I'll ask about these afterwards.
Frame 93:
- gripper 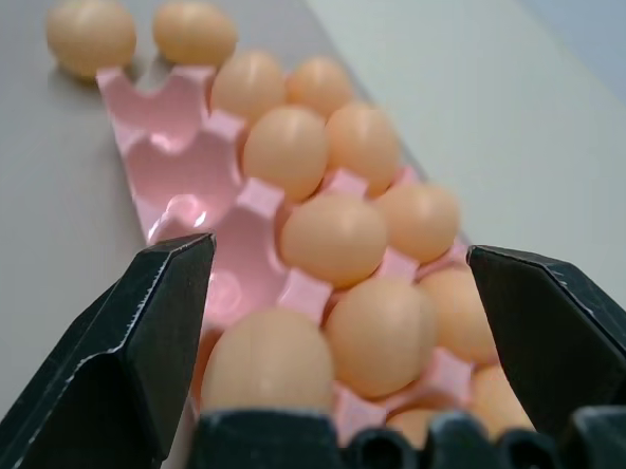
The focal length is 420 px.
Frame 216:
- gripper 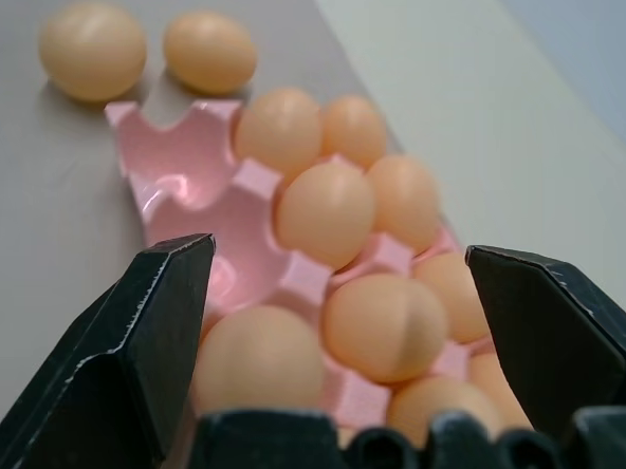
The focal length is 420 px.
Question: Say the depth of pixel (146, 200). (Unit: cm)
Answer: 14.1

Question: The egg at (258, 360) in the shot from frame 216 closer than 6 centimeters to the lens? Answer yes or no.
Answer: No.

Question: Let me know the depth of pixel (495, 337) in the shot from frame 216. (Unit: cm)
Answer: 9.1

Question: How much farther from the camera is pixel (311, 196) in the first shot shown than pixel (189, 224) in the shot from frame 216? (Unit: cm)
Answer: 3.8

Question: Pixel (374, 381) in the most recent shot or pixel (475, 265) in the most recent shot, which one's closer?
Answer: pixel (475, 265) in the most recent shot

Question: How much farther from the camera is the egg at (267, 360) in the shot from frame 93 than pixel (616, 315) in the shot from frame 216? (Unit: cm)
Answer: 5.6

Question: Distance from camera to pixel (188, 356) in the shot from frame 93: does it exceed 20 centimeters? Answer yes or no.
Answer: No.

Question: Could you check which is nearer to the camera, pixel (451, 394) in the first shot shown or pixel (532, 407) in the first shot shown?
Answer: pixel (532, 407) in the first shot shown

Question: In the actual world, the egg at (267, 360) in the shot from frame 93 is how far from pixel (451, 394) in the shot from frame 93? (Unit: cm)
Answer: 7.8

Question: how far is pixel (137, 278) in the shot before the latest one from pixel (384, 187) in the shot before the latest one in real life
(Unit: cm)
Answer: 16.2

